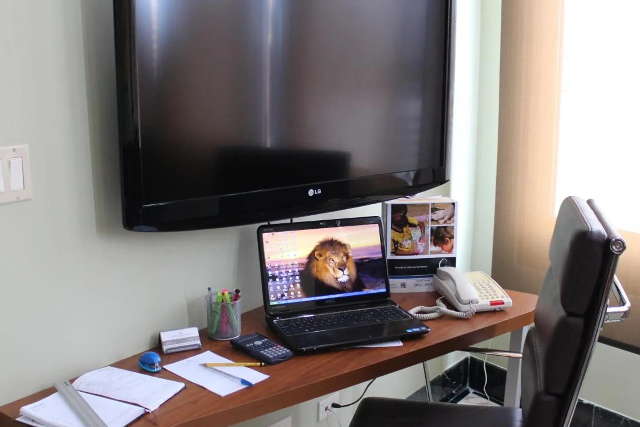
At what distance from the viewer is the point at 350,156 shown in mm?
2152

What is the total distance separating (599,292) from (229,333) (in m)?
0.93

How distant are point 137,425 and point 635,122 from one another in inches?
75.4

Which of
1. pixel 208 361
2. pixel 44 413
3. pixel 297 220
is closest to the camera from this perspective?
pixel 44 413

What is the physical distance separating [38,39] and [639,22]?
1.90 metres

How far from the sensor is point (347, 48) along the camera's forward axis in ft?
6.82

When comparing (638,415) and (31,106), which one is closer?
(31,106)

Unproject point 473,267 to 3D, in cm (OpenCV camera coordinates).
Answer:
(65, 22, 317)

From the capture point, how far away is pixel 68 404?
157 centimetres

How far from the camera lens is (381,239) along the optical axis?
2238 millimetres

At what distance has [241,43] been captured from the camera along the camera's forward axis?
72.7 inches

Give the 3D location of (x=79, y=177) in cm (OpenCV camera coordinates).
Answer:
(-55, -8, 170)

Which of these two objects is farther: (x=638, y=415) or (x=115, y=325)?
(x=638, y=415)

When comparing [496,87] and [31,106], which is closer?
[31,106]

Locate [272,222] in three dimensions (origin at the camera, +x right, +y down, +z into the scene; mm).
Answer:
(-142, 27, 2259)

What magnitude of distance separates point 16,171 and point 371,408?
1089 millimetres

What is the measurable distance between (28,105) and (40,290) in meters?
0.40

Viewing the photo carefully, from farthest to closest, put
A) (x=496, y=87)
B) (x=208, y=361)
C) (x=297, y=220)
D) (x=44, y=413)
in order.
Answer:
(x=496, y=87) > (x=297, y=220) > (x=208, y=361) > (x=44, y=413)

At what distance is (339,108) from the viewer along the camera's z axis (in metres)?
2.09

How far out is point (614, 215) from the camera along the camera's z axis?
8.71 ft

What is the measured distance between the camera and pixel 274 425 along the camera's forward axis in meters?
2.32

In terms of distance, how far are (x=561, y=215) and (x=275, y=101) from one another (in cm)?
76

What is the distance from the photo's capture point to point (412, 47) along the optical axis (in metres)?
2.25
